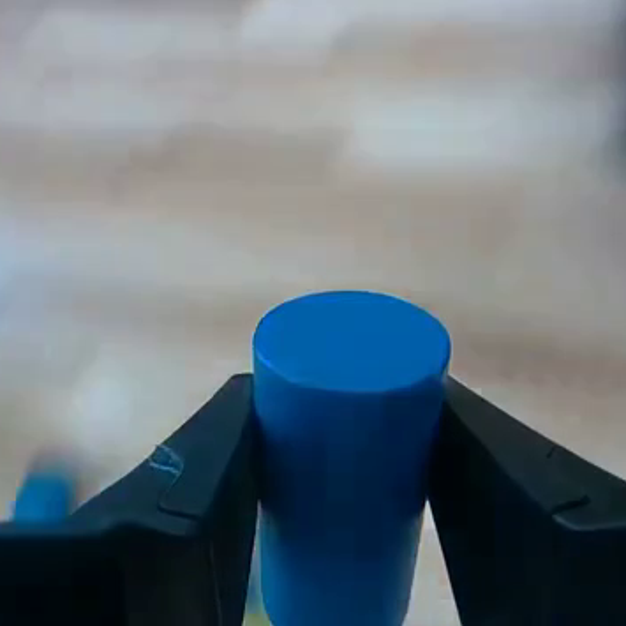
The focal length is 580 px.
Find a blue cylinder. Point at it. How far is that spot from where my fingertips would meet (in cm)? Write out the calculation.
Where the fingertips would meet: pixel (349, 405), depth ≈ 10.9 cm
Blue cylinder: pixel (350, 417), depth ≈ 8.0 cm
Forward = object depth - fingertip depth = 8.0 - 10.9 = -2.9 cm
Right of the fingertips ≈ -0.3 cm
Down from the fingertips ≈ -0.3 cm
Distance = √(forward² + right² + down²) = √((-2.9)² + (-0.3)² + (-0.3)²) = 2.9 cm
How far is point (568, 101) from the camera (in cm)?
28.4
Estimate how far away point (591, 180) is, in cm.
27.6
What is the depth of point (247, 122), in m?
0.340
